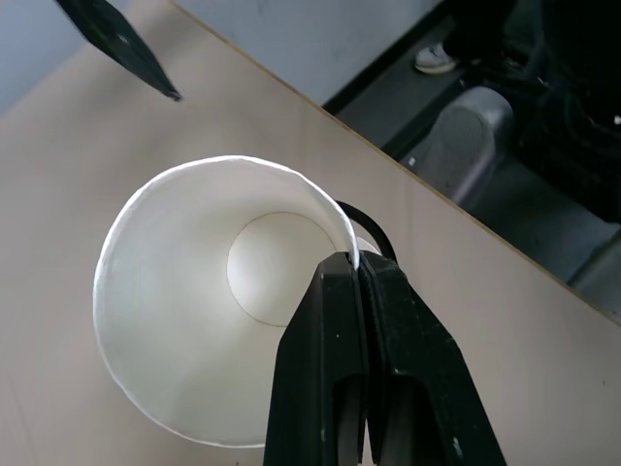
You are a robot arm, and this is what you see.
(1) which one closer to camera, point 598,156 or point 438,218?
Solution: Point 438,218
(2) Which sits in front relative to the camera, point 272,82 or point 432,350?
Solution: Point 432,350
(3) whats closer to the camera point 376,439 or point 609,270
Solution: Point 376,439
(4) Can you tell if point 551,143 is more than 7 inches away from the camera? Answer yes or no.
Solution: Yes
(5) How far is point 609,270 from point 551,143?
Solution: 5.6 inches
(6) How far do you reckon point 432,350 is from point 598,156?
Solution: 15.4 inches
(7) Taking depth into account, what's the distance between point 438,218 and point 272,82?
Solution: 8.6 inches
